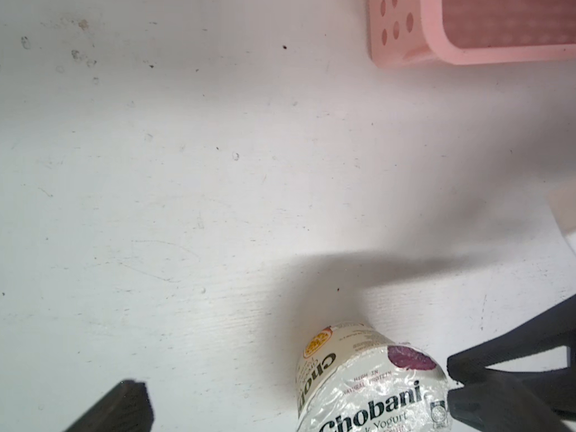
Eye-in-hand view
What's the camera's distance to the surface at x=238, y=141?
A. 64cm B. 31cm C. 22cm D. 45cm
C.
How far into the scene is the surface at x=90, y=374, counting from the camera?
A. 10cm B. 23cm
B.
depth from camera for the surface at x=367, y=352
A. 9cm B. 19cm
B.
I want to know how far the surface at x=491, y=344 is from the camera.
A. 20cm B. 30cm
A.
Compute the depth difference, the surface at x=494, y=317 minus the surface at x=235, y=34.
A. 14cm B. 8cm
B.
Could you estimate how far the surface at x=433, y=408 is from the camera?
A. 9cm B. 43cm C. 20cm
C.
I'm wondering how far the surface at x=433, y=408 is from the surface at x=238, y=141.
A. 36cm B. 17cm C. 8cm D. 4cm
B.
